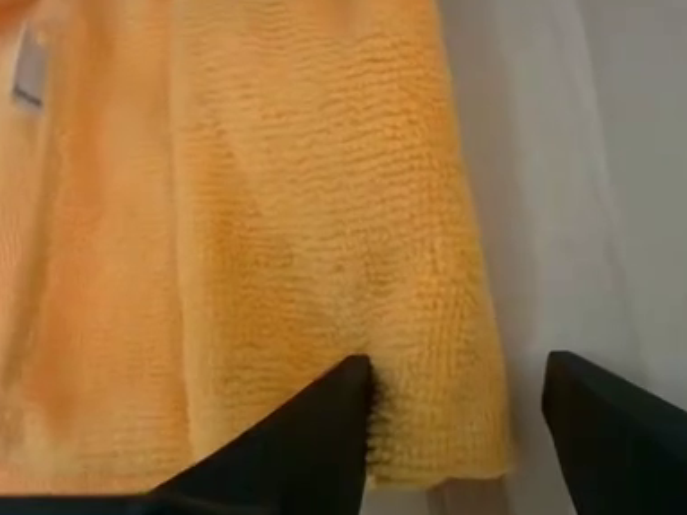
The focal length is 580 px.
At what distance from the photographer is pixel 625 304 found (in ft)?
0.311

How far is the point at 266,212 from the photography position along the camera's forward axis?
0.113m

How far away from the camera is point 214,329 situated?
0.108 meters

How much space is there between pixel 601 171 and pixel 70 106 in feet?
0.391

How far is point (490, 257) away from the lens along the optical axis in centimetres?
10.7

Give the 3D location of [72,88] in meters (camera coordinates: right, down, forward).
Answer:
(-0.063, -0.040, 0.144)

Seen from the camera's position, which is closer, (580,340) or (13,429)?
(580,340)

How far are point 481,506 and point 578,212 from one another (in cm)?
5.6

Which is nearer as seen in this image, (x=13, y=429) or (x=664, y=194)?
(x=664, y=194)

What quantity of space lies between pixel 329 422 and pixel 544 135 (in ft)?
0.218

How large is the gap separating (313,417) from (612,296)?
0.056 meters

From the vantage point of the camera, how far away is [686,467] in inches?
2.30

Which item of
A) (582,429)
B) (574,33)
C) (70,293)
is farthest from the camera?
(70,293)

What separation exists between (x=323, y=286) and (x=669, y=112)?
6.9cm

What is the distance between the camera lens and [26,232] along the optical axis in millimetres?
136

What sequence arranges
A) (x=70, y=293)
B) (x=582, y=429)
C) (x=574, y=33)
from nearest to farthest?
(x=582, y=429) < (x=574, y=33) < (x=70, y=293)

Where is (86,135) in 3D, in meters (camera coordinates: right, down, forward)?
(-0.059, -0.028, 0.141)

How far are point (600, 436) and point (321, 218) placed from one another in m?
0.060

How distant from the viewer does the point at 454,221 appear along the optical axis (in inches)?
4.00

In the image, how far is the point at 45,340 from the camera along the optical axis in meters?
0.130

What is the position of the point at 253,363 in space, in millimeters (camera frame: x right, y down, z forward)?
(-16, 19, 106)

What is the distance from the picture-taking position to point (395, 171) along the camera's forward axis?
105mm

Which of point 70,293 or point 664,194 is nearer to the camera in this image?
point 664,194
